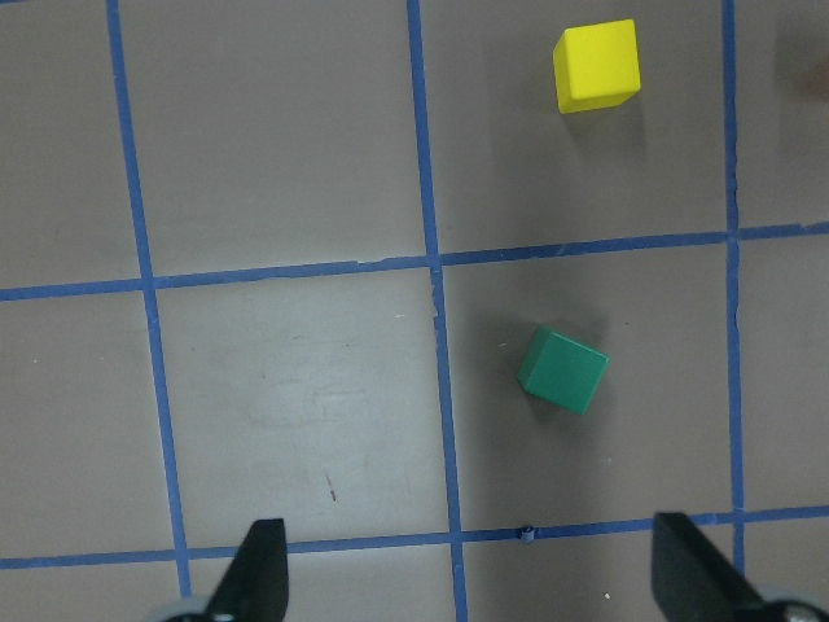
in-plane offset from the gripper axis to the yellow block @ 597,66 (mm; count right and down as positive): 113, -201
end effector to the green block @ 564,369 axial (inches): 11.3
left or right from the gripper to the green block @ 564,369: right
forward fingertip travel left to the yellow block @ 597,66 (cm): 29.0
